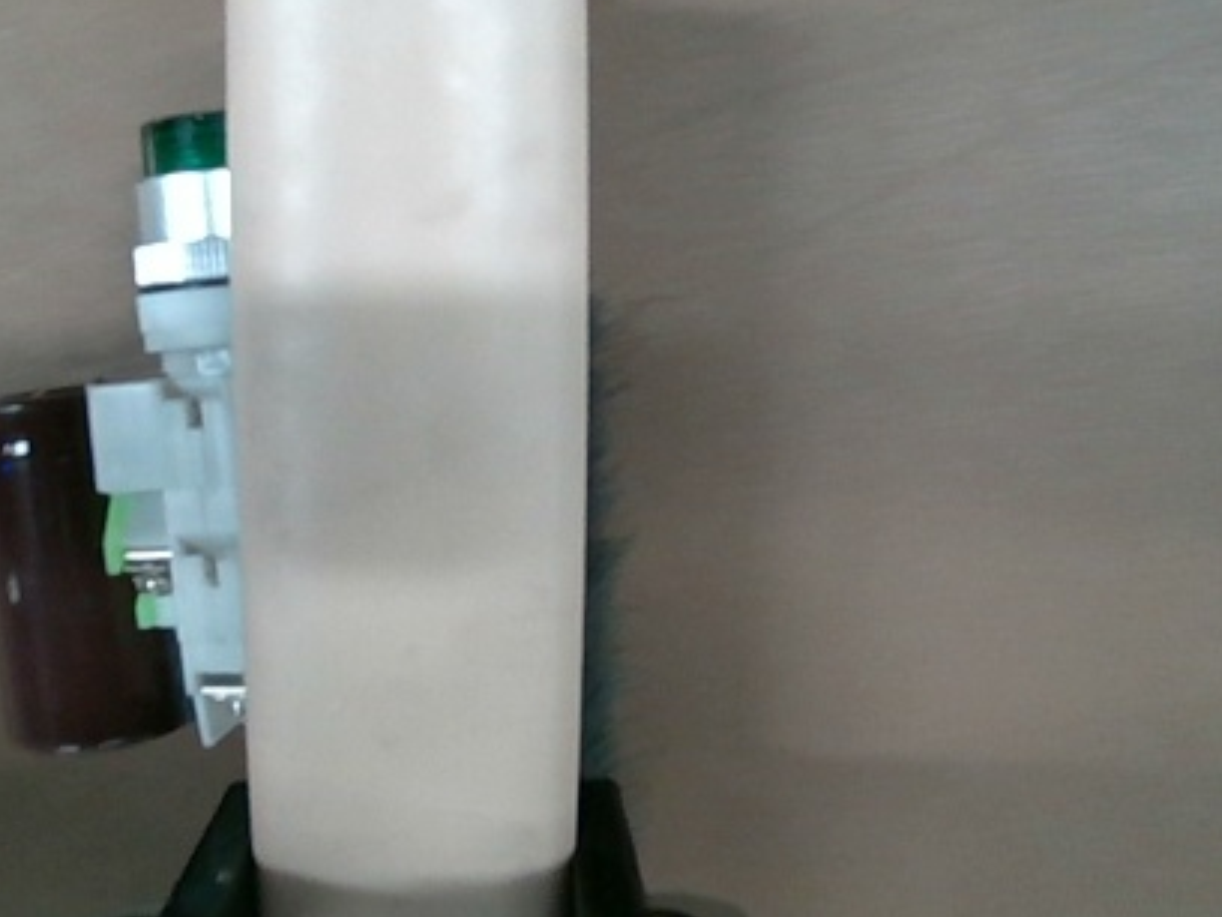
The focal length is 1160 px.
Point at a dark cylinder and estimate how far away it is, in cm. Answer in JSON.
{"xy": [88, 681], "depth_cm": 15.7}
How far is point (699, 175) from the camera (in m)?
0.158
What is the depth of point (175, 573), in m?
0.146
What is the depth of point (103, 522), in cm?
15.5
